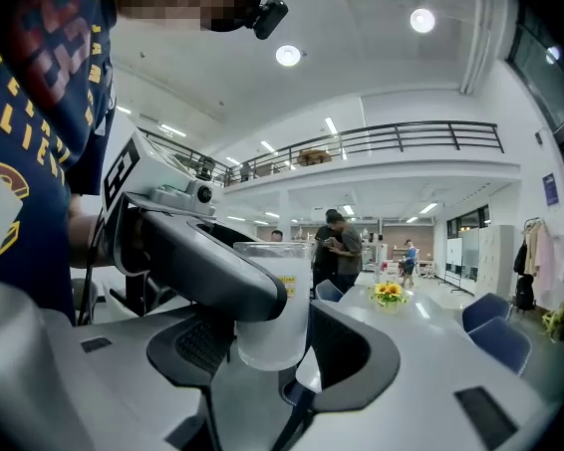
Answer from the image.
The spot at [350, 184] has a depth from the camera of 307 cm.
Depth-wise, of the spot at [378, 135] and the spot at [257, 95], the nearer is the spot at [378, 135].
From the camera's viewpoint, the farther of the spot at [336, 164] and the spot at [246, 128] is the spot at [246, 128].
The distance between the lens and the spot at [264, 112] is 424 cm.
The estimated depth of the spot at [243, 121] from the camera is 474 cm.
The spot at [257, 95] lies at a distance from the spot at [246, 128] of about 136 cm.
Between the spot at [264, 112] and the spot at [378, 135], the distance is 351 cm.
